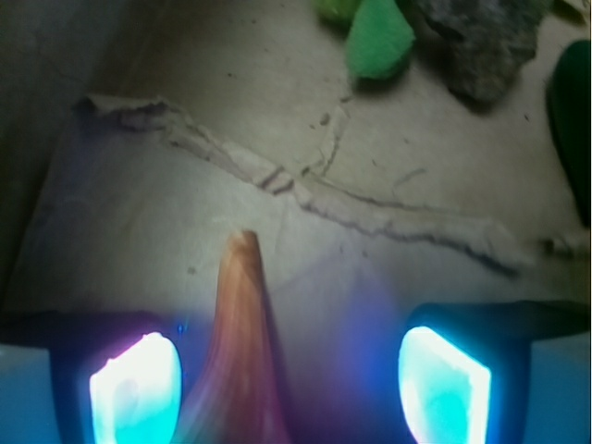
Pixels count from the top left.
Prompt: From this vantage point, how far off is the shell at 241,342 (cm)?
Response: 7.1

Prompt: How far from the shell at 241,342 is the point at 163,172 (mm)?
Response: 49

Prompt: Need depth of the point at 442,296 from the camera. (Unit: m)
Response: 0.072

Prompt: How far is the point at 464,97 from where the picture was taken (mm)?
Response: 87

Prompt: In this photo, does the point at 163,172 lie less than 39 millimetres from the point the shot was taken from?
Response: No

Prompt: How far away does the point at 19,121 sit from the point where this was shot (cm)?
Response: 7.7

